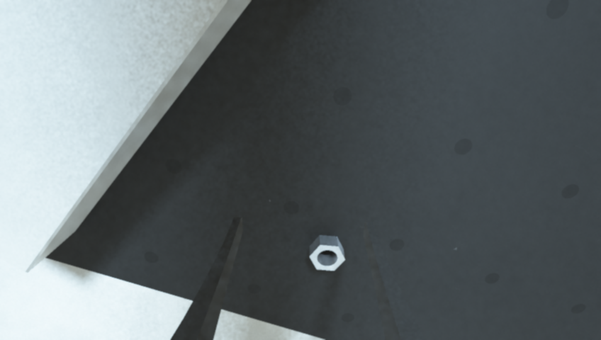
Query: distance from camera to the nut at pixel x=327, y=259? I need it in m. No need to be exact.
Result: 0.13 metres.
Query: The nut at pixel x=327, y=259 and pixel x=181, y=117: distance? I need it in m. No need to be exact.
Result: 0.08 metres.
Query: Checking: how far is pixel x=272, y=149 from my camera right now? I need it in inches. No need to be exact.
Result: 5 inches.
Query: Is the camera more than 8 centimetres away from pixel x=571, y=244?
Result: Yes.
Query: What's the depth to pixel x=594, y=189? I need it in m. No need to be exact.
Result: 0.12 metres.
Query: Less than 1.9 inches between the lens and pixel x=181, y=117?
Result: No.
